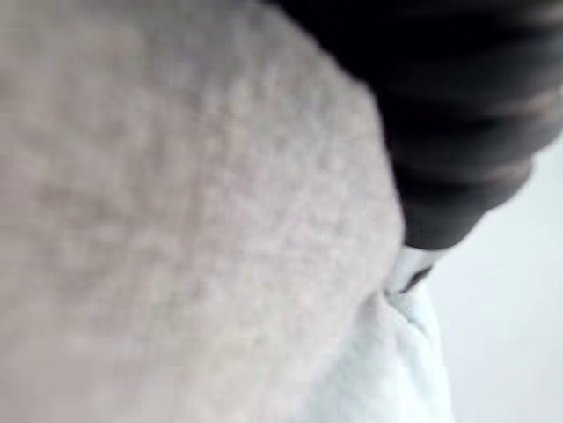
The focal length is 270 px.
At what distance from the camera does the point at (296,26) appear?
59 mm
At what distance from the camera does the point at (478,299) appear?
523 mm
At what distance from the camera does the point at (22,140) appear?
38 mm
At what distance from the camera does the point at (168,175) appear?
49 mm
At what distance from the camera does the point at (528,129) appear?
62 mm
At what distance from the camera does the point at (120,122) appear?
44 mm
